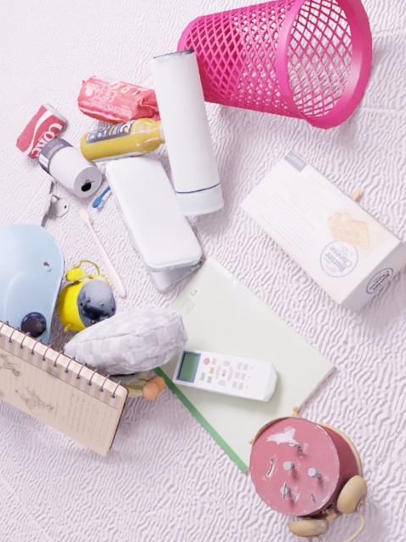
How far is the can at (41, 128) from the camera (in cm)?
140.7
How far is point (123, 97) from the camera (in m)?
1.243
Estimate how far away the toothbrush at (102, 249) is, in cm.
125.1
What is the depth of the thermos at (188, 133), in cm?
110.9
